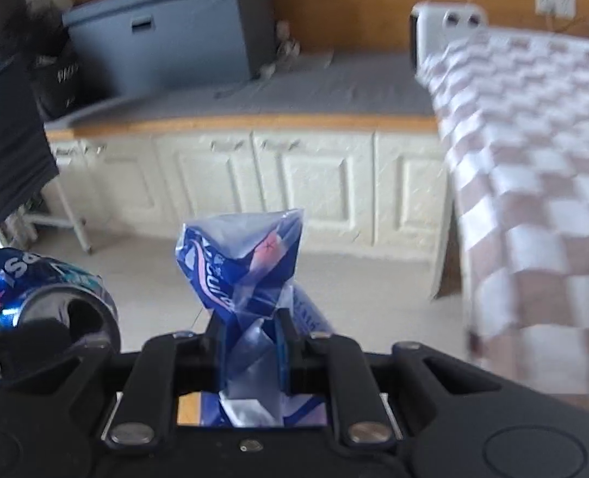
Input: does pixel (449,259) exceed 50 centimetres in distance from the camera
True or false?
Output: True.
Input: In this picture, how far from the camera is pixel (201,48)? Answer in a sentence.
Output: Looking through the camera, pixel (201,48) is about 118.1 centimetres away.
Input: From where this photo was taken, how far away is pixel (576,287)? Answer in a sentence.
Output: The estimated depth of pixel (576,287) from the camera is 18.7 centimetres.
Input: Tell me the distance between pixel (239,174) and pixel (83,88). Answer in a sentence.
Output: The direct distance between pixel (239,174) and pixel (83,88) works out to 76.6 centimetres.
Input: What depth does the camera see pixel (22,6) at? Answer in a sentence.
Output: The estimated depth of pixel (22,6) from the camera is 123.6 centimetres.
Input: I want to know how far pixel (201,48) is from pixel (576,287). Answer in a sentence.
Output: In the real scene, pixel (201,48) and pixel (576,287) are separated by 126.9 centimetres, point to point.
Input: What depth does the camera see pixel (83,88) at? Answer in a sentence.
Output: The scene depth at pixel (83,88) is 135.1 centimetres.
